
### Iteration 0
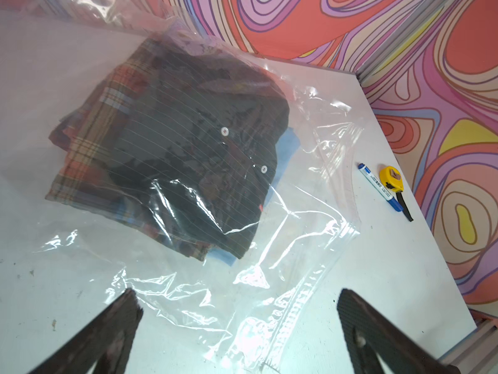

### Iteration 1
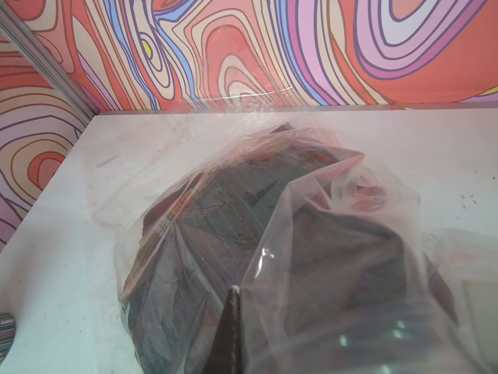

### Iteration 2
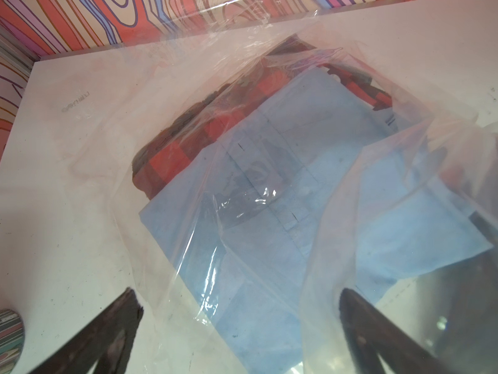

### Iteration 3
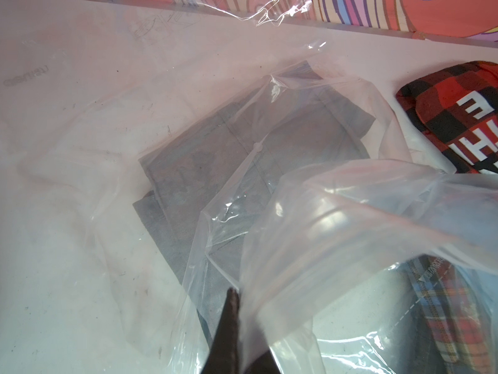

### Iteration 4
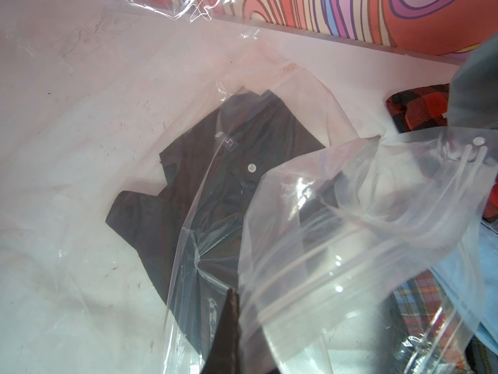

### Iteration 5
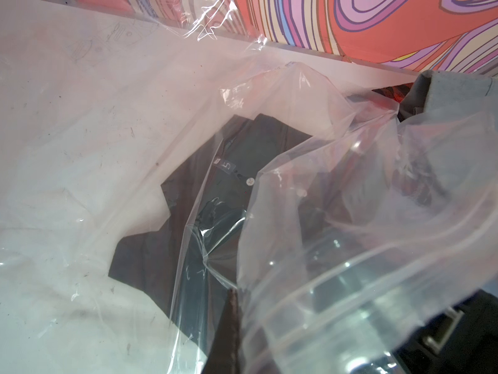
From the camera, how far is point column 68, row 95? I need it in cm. 28.4
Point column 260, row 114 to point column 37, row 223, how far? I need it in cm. 34.1
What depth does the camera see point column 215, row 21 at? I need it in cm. 40.1
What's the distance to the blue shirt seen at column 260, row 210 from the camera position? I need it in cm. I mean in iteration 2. 21.7
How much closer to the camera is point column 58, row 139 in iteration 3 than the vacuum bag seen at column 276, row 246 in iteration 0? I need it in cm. 10.8
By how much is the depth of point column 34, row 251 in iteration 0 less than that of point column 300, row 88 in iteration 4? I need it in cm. 11.9
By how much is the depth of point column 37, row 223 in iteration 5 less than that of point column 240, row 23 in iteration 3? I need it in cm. 12.2
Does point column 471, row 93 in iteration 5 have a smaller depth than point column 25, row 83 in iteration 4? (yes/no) No.
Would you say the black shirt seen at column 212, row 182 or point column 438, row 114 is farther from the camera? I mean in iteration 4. point column 438, row 114
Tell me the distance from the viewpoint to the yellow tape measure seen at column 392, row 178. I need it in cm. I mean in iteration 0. 55.7
